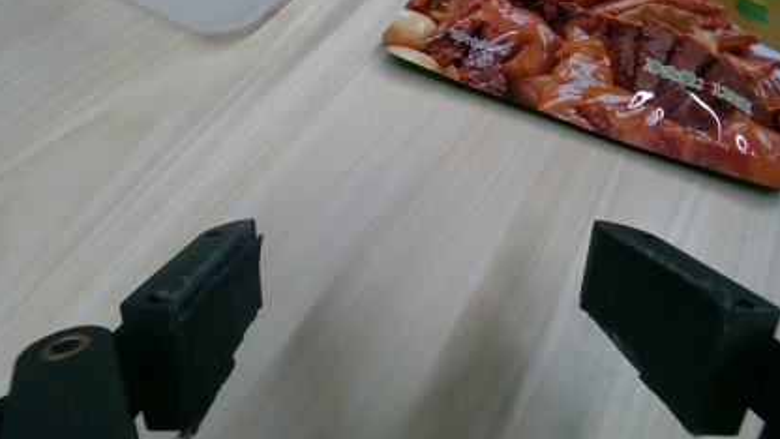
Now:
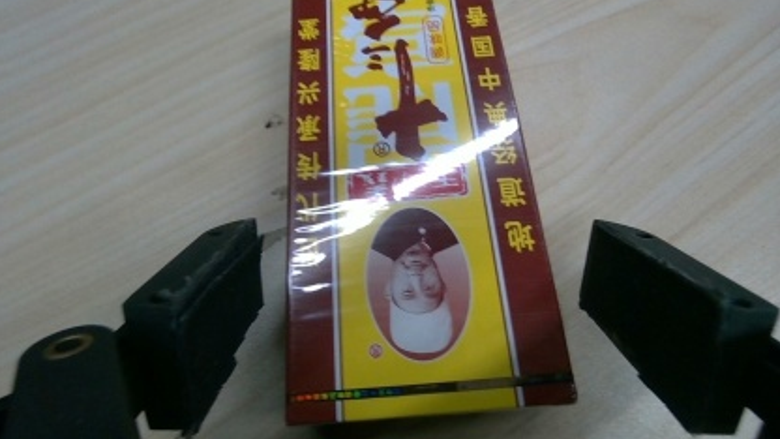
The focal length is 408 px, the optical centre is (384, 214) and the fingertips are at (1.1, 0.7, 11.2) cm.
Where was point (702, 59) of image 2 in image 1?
[136, 161]
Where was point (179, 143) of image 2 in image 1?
out of view
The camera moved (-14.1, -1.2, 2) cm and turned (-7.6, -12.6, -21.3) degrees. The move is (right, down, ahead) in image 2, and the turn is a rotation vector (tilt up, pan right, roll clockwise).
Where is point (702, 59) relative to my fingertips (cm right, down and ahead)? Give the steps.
In image 1: (136, 161)
Lens distortion: small
Without the rotation = (136, 161) rotated by (7.6, 12.6, 21.3) degrees = (280, 47)
Disparity in x = 280 - 702 = -422 px
Pixels from centre = 280 - 384 = -104 px
Depth = (focal length * move right - pixels from centre * move ahead) / disparity = (408 * (-14.1) - (-104) * 2) / (-422) = (-5752.8 - (-208)) / (-422) = -5544.8 / (-422) = 13.1 cm
Right of the camera: about 10.3 cm
Down from the camera: about -5.1 cm
Offset = (right, down, depth) - fingertips = (10.3, -5.1, 13.1) - (1.1, 0.7, 11.2) = (9.2, -5.8, 1.9) cm
Would closing now pinch that exact spot? no
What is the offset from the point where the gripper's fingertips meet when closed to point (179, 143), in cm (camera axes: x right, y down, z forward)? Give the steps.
In image 1: out of view, so can't triangulate
Depth: about 13.4 cm
Right of the camera = (x - centre x) * depth / focal length = (179 - 384) * 13.4 / 408 = -6.7 cm
Down from the camera = (y - centre y) * depth / focal length = (143 - 214) * 13.4 / 408 = -2.3 cm
Offset = (right, down, depth) - fingertips = (-6.7, -2.3, 13.4) - (1.1, 0.7, 11.2) = (-7.8, -3.0, 2.2) cm
Would closing now pinch that exact spot? no
